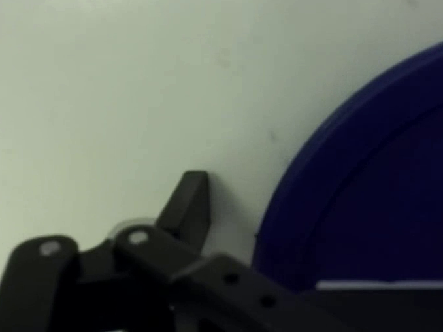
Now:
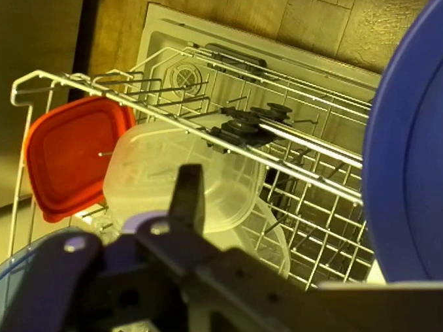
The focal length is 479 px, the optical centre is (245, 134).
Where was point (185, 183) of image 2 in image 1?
on the gripper
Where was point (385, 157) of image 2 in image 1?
moved
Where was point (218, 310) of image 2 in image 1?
on the gripper
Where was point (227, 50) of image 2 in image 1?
out of view
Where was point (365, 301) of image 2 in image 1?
on the gripper
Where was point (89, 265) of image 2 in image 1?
on the gripper
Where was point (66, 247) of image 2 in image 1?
on the gripper
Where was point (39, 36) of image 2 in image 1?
out of view
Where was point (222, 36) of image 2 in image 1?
out of view
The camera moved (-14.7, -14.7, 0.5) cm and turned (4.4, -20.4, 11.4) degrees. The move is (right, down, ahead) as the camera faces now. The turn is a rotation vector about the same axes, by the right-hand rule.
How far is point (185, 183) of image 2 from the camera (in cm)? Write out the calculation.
Match in image 1: it moves with the camera, so can't triangulate
Estimated depth ≈ 14.0 cm
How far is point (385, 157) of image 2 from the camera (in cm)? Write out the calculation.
Match in image 1: it moved, so can't triangulate
Estimated depth ≈ 17.4 cm
